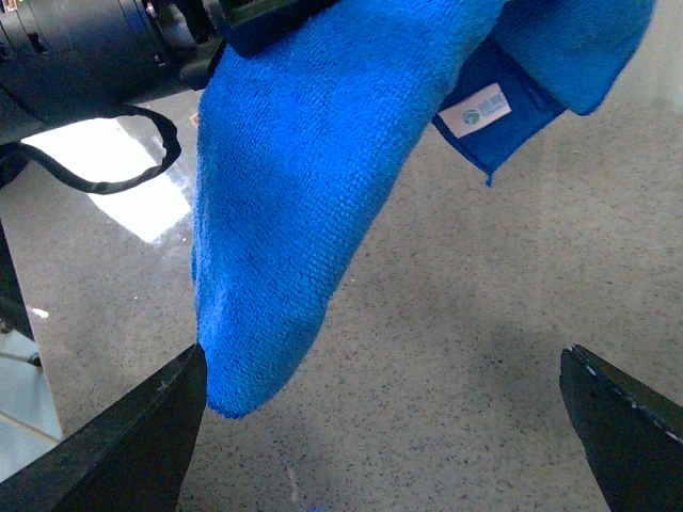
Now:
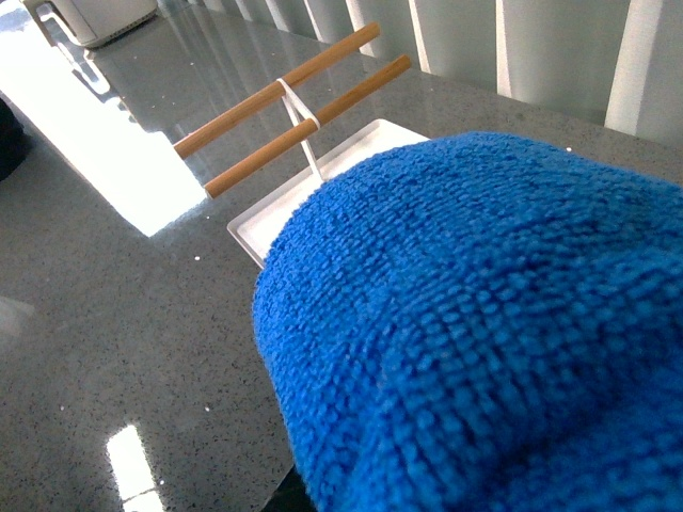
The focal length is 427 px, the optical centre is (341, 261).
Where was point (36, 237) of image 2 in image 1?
[54, 224]
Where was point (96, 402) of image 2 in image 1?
[137, 340]
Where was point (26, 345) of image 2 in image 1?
[62, 308]
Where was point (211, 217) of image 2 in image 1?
hidden
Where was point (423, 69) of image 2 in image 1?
hidden
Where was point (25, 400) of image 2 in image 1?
[70, 348]
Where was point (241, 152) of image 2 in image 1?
hidden
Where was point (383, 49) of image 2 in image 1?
hidden
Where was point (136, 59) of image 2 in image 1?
hidden
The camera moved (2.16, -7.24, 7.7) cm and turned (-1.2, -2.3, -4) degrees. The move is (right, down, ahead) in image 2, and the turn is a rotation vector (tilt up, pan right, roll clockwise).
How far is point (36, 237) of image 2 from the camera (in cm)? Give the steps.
In image 1: (54, 224)
Lens distortion: small
Without the rotation = (54, 224) rotated by (1.2, 2.3, 4) degrees = (81, 197)
Parallax in x = 81 - 36 = 45 px
Pixels from centre = 81 - 341 = -260 px
Depth = (focal length * move right - pixels from centre * move ahead) / parallax = (427 * 2.16 - (-260) * 7.7) / 45 = (922.32 - (-2002)) / 45 = 2924.32 / 45 = 65.0 cm
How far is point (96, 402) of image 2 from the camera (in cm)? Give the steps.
In image 1: (137, 340)
Lens distortion: small
Without the rotation = (137, 340) rotated by (1.2, 2.3, 4) degrees = (154, 316)
Parallax in y = 316 - 402 = -86 px
Pixels from centre = 316 - 261 = 55 px
Depth = (focal length * move down - pixels from centre * move ahead) / parallax = (427 * (-7.24) - 55 * 7.7) / (-86) = (-3091.48 - 423.5) / (-86) = -3514.98 / (-86) = 40.9 cm
